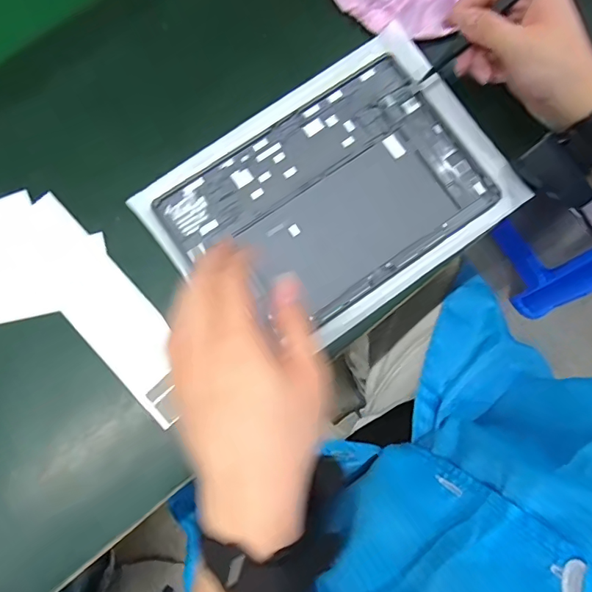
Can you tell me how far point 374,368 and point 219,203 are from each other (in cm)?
34.9

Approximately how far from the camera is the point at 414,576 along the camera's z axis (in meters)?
0.255

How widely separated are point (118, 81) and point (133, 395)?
289mm

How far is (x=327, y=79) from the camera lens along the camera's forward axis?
426mm

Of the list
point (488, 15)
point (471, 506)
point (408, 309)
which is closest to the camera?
point (471, 506)

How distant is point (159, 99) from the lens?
17.52 inches

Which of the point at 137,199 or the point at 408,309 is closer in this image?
the point at 137,199

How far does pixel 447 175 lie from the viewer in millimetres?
413

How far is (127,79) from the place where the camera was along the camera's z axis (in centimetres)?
43.7

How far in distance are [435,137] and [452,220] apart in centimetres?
8.0

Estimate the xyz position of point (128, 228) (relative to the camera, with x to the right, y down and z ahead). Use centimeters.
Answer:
(-14.3, -5.8, 39.9)

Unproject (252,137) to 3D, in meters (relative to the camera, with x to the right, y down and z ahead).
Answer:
(-0.038, -0.139, 0.409)

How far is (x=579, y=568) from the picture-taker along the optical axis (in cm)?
18.7

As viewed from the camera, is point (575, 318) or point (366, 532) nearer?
point (366, 532)

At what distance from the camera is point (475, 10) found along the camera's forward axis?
36.4 cm

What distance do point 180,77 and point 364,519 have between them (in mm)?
413

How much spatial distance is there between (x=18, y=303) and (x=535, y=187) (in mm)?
458

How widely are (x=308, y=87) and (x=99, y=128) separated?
0.650 feet

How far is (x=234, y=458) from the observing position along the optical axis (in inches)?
9.04

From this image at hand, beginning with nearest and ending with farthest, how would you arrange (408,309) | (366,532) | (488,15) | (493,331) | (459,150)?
(366,532) → (488,15) → (459,150) → (493,331) → (408,309)

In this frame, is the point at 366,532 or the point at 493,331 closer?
the point at 366,532

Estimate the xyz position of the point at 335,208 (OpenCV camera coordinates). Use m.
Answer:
(0.034, -0.076, 0.406)

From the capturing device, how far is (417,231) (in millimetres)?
401
